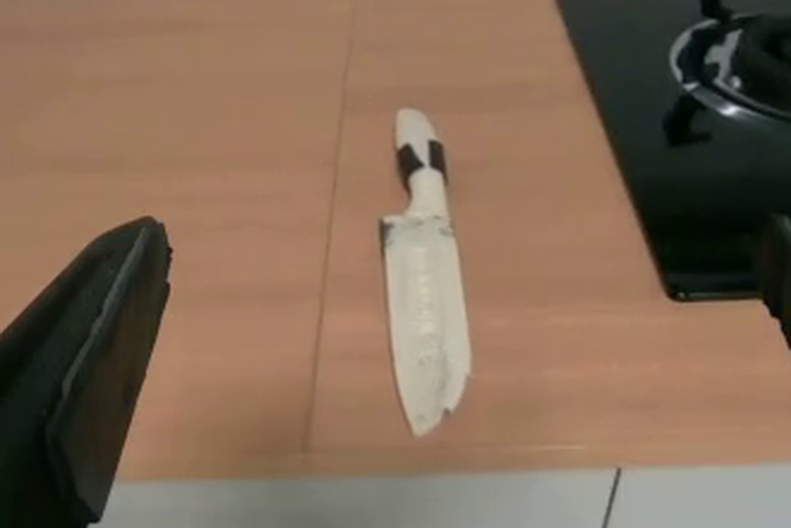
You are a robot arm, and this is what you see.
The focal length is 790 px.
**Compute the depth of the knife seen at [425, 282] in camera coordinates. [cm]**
It's 40.9 cm away.

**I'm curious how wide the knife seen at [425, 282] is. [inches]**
roughly 1.6 in

